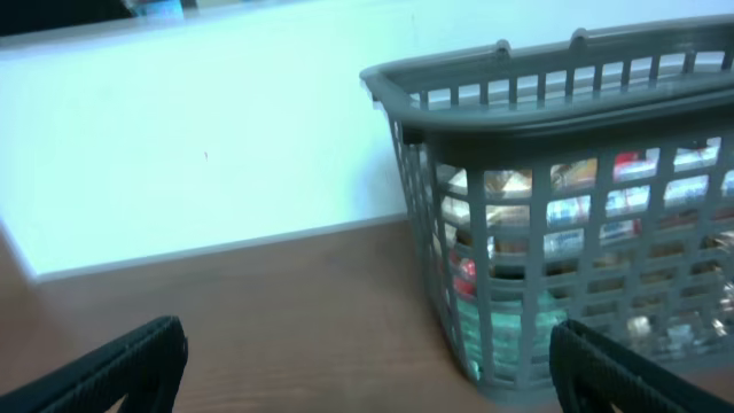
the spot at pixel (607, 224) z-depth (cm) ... 22.4
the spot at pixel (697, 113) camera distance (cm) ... 17.9
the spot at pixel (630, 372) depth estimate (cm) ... 6.7
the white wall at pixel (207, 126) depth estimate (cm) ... 58.2
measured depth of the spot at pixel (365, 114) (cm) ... 59.4
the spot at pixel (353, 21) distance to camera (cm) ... 53.2
